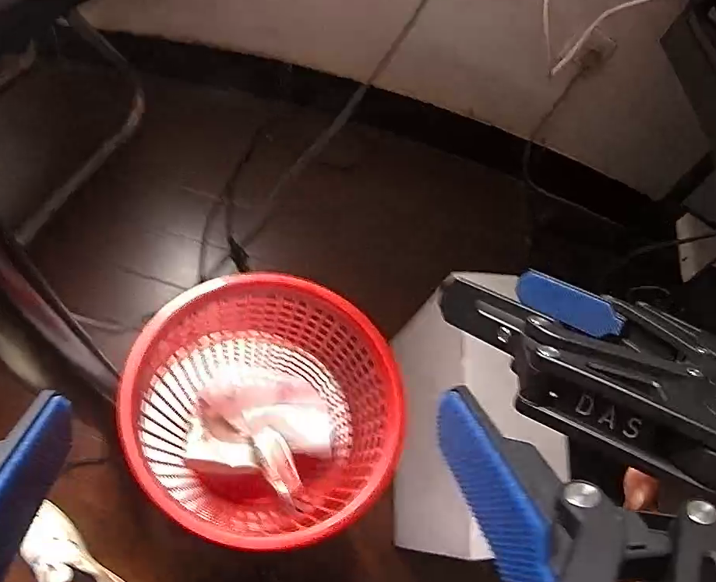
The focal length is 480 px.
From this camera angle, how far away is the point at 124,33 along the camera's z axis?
85.2 cm

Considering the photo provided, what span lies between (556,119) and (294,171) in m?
0.600

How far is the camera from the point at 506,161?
1.093 m

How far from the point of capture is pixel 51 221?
79.7 cm

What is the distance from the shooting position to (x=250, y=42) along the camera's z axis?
2.870 ft

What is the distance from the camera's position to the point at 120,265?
2.636 feet

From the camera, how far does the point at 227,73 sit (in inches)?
37.55

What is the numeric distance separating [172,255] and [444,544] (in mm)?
673

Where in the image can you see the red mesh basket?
(177, 310)

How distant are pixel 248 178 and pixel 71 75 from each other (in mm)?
585

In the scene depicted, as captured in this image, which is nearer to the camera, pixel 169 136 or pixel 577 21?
pixel 577 21

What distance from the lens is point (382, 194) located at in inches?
40.20

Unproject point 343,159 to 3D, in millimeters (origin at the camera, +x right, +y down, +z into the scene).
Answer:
(-25, -288, 1030)

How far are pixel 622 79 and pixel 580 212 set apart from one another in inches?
15.69

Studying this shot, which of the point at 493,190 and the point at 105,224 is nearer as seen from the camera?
the point at 105,224

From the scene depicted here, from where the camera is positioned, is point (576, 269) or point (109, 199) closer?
point (109, 199)

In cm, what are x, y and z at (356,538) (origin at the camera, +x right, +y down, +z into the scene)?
(1.5, 41.1, 72.6)

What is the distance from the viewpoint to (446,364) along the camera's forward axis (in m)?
0.603
